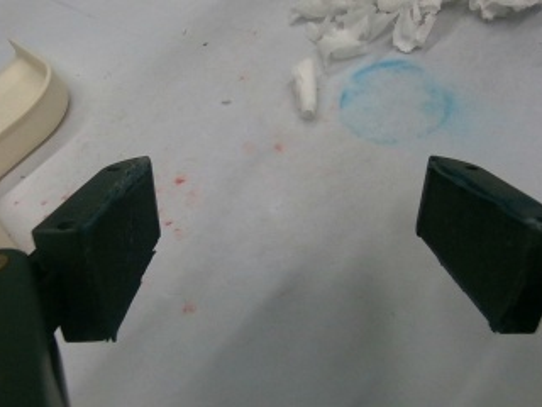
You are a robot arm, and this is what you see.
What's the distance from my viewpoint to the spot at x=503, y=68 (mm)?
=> 151 millimeters
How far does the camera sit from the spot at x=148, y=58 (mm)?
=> 220 millimeters
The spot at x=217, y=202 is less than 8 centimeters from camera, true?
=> no
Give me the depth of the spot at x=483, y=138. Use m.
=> 0.137 meters
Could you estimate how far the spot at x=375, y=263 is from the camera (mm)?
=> 122 millimeters
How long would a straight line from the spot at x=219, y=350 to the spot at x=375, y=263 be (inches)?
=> 2.3 inches
